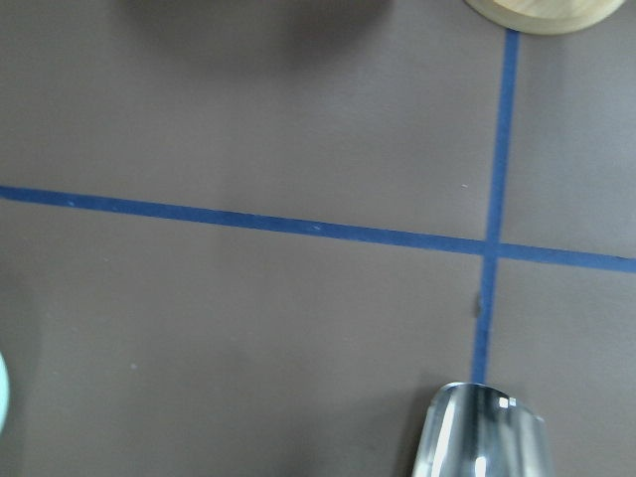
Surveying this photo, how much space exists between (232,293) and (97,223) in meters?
0.105

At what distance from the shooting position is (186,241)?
0.314 m

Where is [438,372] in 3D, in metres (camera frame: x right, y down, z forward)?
(0.079, 0.089, 0.304)

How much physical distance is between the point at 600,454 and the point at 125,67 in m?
0.417

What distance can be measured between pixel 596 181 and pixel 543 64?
0.301 feet

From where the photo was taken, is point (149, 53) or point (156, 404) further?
point (149, 53)

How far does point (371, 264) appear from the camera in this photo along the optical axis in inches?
12.29

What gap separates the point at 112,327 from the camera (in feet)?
1.009

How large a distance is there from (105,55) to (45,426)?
0.258m

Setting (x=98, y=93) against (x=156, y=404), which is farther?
(x=98, y=93)

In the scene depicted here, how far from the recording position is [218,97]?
1.069ft

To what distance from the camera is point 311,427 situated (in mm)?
300

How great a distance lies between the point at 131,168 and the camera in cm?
32.0

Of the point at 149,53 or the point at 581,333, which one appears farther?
the point at 149,53

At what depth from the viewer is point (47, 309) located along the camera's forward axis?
0.309m

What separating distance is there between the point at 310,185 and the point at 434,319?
0.407 feet

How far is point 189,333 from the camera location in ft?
1.008

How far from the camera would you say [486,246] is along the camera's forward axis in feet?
1.028

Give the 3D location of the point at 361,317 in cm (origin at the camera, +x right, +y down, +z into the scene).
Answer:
(2.8, 5.4, 30.8)

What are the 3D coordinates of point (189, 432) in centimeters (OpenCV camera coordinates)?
(-8.5, 12.8, 30.0)

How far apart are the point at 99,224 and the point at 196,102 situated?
0.108 meters
